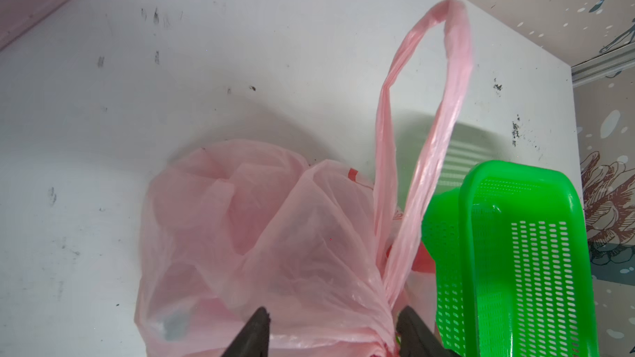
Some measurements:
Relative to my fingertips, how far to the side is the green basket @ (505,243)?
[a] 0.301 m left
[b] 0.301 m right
[b] 0.301 m right
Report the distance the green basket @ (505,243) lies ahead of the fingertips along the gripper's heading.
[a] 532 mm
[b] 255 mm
[b] 255 mm
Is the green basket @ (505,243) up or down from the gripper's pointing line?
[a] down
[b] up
[a] down
